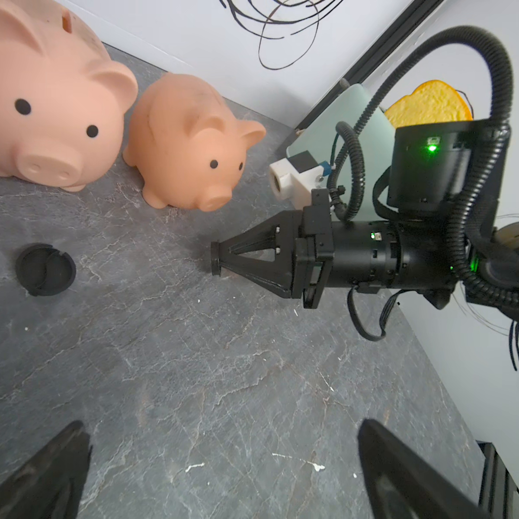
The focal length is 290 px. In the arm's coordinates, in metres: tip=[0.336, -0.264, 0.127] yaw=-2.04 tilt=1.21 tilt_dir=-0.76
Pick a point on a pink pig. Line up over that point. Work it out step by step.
Pink pig: pixel (45, 96)
Where the gripper would land: (100, 458)
Error right in the image: about -0.097 m
Error up in the image: about 0.152 m
Image right, in the arm's axes = (cos(yaw), sin(yaw)) = (cos(-2.04), sin(-2.04)) = (-0.452, -0.892)
Image up, in the arm's axes = (-sin(yaw), cos(yaw)) = (0.892, -0.452)
Move = error right * image right + error up * image up = -0.097 * (-0.452, -0.892) + 0.152 * (0.892, -0.452) = (0.179, 0.018) m
New position = tip + move = (0.336, -0.264) + (0.179, 0.018) = (0.515, -0.246) m
Distance to move = sqrt(0.179^2 + 0.018^2) = 0.180 m
Lined up before moving (within 0.02 m)? 0.180 >= 0.02, so no
